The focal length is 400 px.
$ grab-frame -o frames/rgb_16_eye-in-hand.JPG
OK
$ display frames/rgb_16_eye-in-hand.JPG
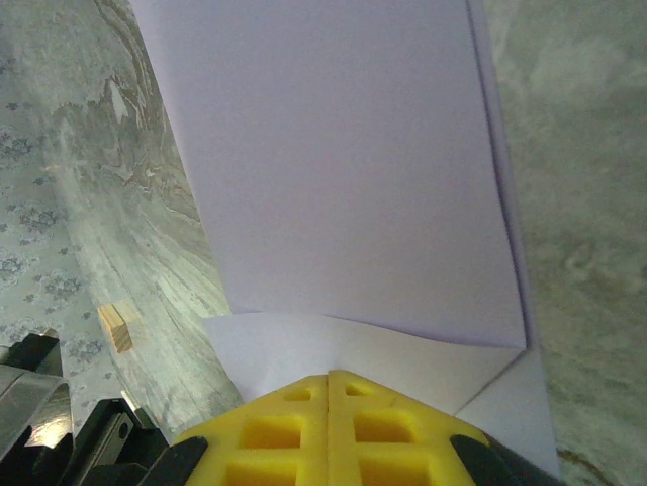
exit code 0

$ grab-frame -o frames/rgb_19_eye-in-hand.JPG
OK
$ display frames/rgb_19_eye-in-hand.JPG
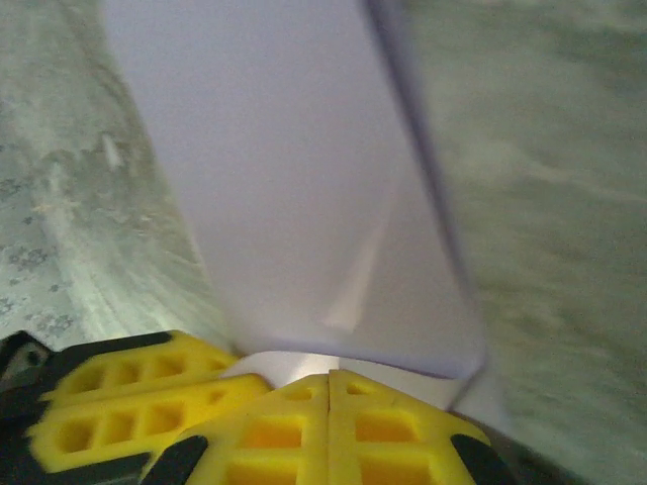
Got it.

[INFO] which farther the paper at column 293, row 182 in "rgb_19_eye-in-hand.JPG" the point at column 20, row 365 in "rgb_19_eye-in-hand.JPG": point at column 20, row 365 in "rgb_19_eye-in-hand.JPG"
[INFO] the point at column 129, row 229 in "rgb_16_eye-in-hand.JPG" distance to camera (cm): 23.5
